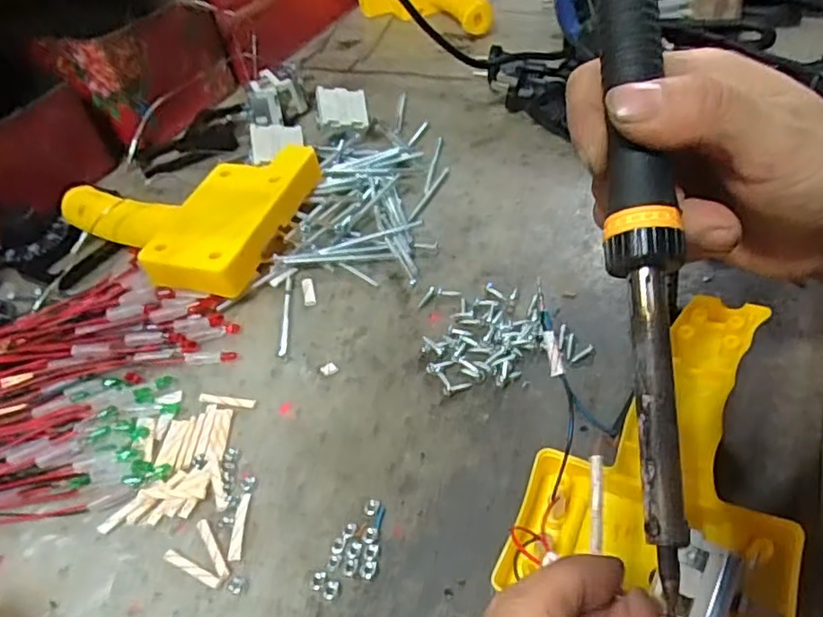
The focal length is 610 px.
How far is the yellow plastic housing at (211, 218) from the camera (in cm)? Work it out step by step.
Opposite edges: (63, 219), (321, 169)
True span ≈ 17.2 cm
Span in pixels = √((321 - 63)² + (219 - 169)²) = 263 px
Depth = focal length · true span / span in pixels = 610 · 17.2 / 263 = 39.9 cm
